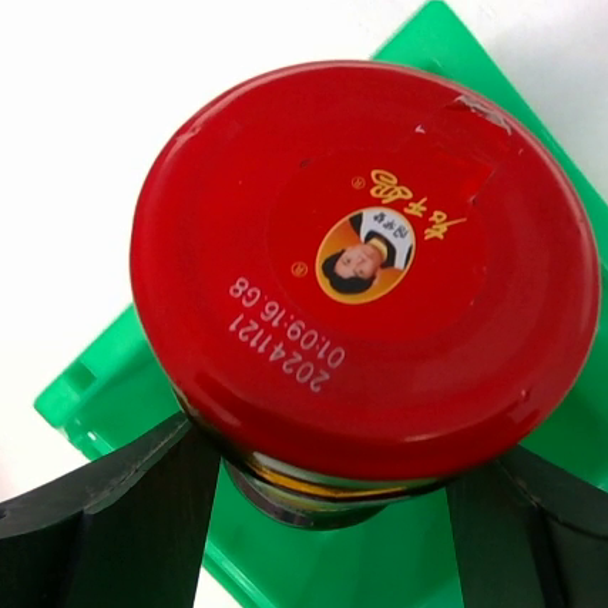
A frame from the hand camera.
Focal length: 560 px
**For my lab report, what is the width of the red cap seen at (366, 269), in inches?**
2.5 inches

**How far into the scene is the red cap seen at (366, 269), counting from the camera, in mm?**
72 millimeters

